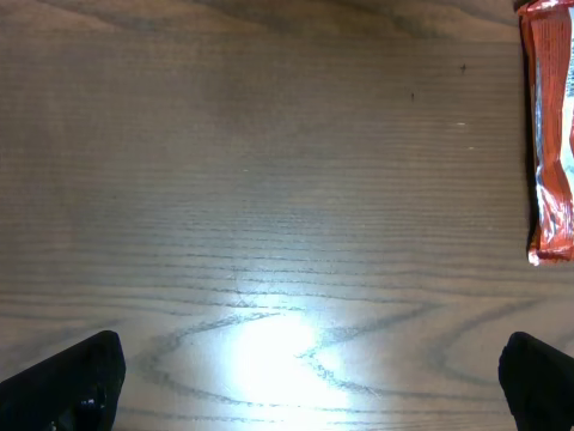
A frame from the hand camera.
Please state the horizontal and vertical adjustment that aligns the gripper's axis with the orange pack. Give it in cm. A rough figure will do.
16 to the right, then 7 up
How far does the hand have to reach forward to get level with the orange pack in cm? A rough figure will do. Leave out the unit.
20
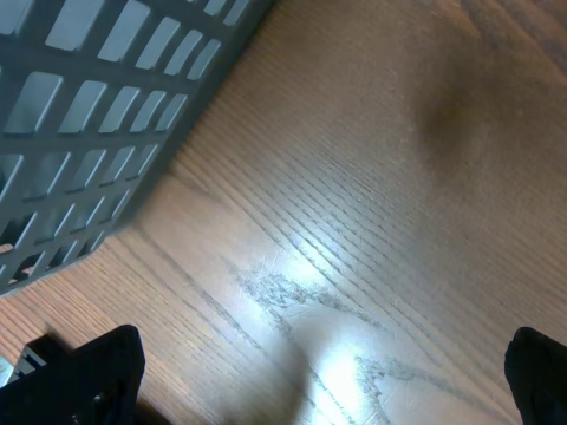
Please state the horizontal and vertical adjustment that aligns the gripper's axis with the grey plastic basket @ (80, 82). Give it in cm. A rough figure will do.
9 to the left, then 5 up
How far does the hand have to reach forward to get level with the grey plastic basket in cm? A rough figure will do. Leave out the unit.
8
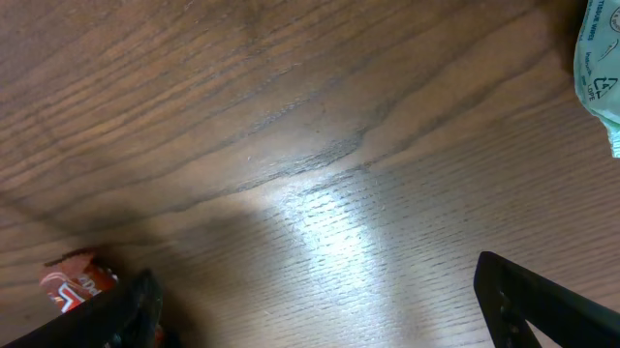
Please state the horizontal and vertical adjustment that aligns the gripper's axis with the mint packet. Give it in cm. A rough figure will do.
13 to the right, then 6 up
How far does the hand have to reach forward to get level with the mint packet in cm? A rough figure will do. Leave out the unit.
8
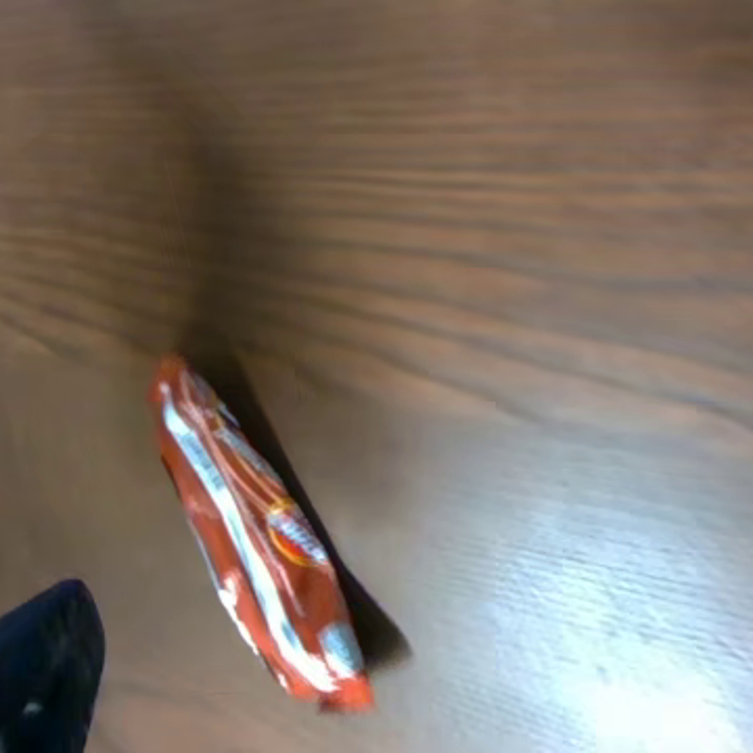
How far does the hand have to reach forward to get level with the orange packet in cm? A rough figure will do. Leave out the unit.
16
